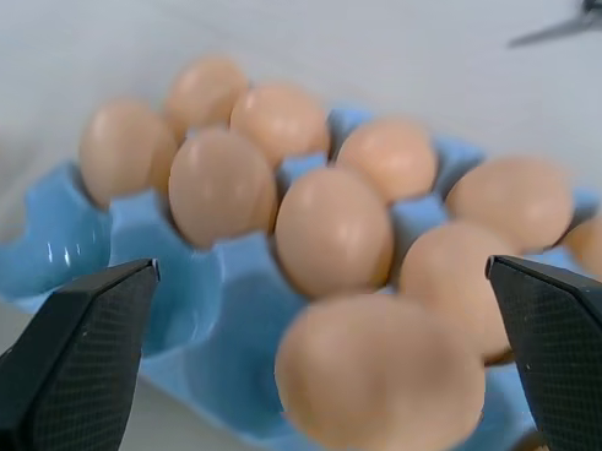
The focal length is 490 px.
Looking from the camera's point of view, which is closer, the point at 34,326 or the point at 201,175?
the point at 34,326

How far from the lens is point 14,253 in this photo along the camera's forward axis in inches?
7.34

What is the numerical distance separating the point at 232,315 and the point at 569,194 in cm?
14.1

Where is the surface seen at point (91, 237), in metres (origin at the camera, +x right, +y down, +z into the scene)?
(-0.088, 0.005, 0.202)

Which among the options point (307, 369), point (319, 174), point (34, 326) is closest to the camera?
point (34, 326)

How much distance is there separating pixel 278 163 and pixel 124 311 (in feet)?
0.443

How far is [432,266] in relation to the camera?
0.161 metres

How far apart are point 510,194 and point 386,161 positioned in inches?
2.01

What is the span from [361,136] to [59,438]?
0.587ft

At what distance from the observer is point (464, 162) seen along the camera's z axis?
0.729ft

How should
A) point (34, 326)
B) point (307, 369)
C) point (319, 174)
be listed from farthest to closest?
point (319, 174)
point (307, 369)
point (34, 326)

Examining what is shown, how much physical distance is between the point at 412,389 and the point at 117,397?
0.215 ft

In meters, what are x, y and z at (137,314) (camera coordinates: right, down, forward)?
(-0.031, 0.017, 0.092)

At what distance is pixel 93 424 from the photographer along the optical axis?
70mm

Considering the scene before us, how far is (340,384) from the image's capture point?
114 millimetres

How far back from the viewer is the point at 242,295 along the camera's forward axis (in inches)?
6.40

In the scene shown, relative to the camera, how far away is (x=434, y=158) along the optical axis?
0.215 meters

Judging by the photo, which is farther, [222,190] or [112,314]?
[222,190]

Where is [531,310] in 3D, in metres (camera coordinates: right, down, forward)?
(0.042, 0.016, 0.087)

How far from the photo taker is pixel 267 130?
218mm

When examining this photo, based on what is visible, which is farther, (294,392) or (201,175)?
(201,175)

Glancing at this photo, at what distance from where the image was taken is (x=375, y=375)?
11.3 cm

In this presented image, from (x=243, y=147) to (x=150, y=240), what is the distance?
0.053m
